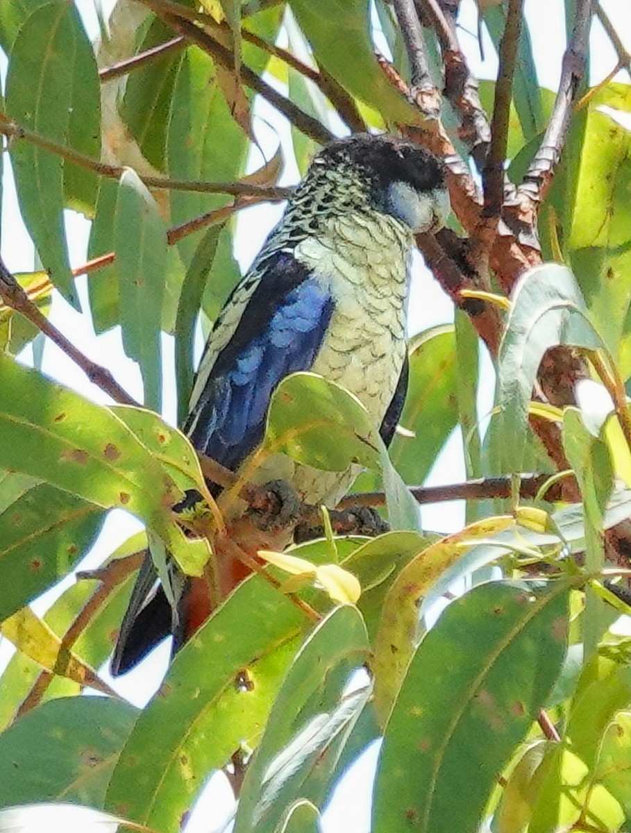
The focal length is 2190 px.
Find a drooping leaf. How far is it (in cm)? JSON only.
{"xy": [141, 280], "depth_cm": 80.1}
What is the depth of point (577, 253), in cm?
91.4
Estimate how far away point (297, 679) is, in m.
0.656
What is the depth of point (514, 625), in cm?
70.2
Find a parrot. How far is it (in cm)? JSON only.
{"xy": [306, 329], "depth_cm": 97.6}
